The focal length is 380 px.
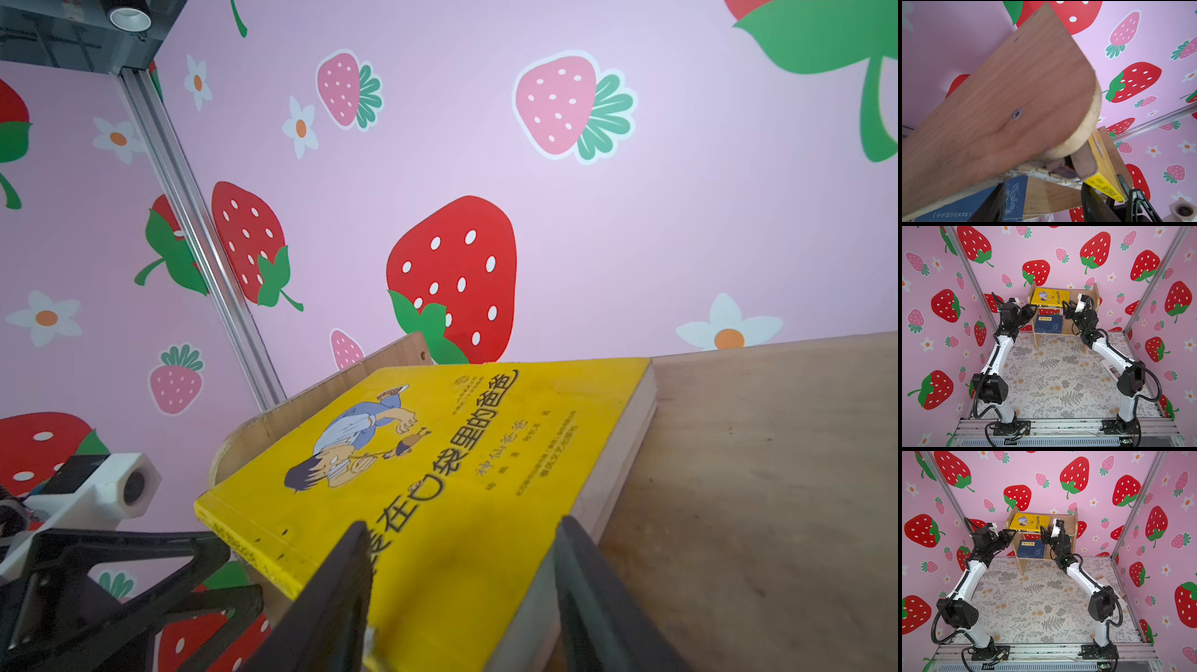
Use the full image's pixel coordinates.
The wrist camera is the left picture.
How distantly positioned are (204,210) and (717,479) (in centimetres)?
72.7

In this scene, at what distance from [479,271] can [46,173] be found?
1.920ft

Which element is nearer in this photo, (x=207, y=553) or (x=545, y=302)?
(x=207, y=553)

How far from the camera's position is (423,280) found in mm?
428

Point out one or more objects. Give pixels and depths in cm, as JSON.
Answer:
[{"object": "yellow cartoon-cover book", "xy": [454, 465], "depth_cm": 14.8}]

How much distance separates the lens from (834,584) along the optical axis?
0.286 ft

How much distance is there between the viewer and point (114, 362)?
1.742ft

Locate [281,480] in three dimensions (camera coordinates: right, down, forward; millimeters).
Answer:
(-81, 66, 188)

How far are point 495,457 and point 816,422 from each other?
119 mm

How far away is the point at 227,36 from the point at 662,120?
1.722ft

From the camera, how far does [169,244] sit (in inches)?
23.65

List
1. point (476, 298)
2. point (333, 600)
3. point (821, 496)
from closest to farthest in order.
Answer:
point (333, 600) < point (821, 496) < point (476, 298)

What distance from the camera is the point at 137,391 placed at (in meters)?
0.544

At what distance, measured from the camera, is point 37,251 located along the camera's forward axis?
49.2 cm

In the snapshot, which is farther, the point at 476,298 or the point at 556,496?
the point at 476,298

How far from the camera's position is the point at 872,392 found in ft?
0.448

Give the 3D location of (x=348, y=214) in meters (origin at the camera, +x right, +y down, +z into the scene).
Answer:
(-0.121, -0.139, 0.460)

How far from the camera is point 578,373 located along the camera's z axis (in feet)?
0.609
